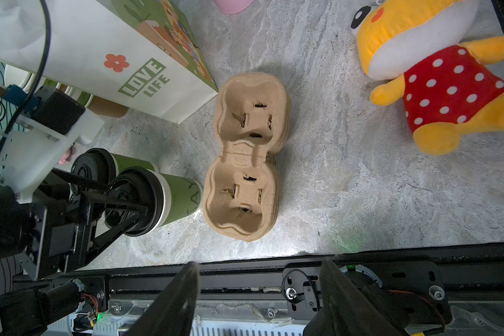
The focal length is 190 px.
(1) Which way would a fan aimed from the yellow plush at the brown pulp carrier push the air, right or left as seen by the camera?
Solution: left
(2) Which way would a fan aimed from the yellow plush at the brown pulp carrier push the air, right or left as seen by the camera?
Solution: left
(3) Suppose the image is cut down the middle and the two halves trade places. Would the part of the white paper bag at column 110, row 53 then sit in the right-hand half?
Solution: yes
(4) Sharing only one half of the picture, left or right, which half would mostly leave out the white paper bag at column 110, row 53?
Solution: right
